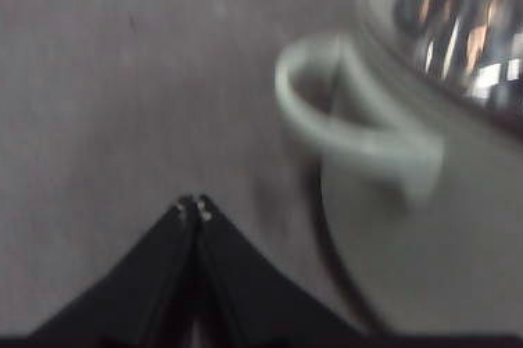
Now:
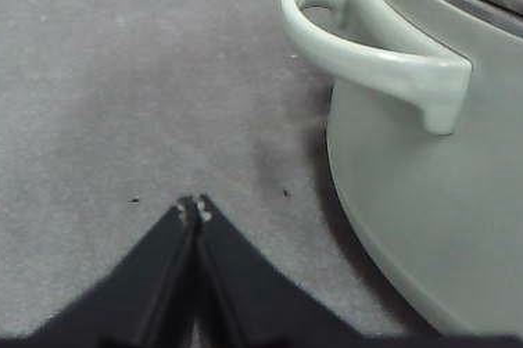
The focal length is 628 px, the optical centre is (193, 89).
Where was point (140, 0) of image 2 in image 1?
[144, 33]
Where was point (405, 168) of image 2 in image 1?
[385, 227]
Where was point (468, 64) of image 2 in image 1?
[437, 146]
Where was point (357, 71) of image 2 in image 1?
[338, 148]
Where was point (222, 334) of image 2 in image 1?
on the gripper
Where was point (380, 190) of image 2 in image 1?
[364, 243]
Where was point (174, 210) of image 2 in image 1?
on the gripper
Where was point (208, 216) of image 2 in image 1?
on the gripper
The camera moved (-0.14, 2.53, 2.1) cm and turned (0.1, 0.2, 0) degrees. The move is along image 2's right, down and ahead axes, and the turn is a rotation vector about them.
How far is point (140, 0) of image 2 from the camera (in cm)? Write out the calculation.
In image 1: (144, 33)
Lens distortion: small
Corrected for the turn = (144, 33) rotated by (-0.1, -0.2, 0) degrees = (142, 34)
Disparity in y = 34 − 0 = 34 px
Pixels from centre = 34 − 89 = -55 px
Depth = (focal length × move down − pixels from centre × move ahead) ÷ disparity = (628 × 2.53 − (-55) × 2.1) ÷ 34 = (1588.84 − (-115.5)) ÷ 34 = 1704.34 ÷ 34 = 50.1 cm
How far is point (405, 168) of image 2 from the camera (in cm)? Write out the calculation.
In image 1: (385, 227)
Lens distortion: small
Corrected for the turn = (385, 227) rotated by (-0.1, -0.2, 0) degrees = (383, 228)
Disparity in y = 228 − 168 = 60 px
Pixels from centre = 228 − 89 = 139 px
Depth = (focal length × move down − pixels from centre × move ahead) ÷ disparity = (628 × 2.53 − 139 × 2.1) ÷ 60 = (1588.84 − 291.9) ÷ 60 = 1296.94 ÷ 60 = 21.6 cm
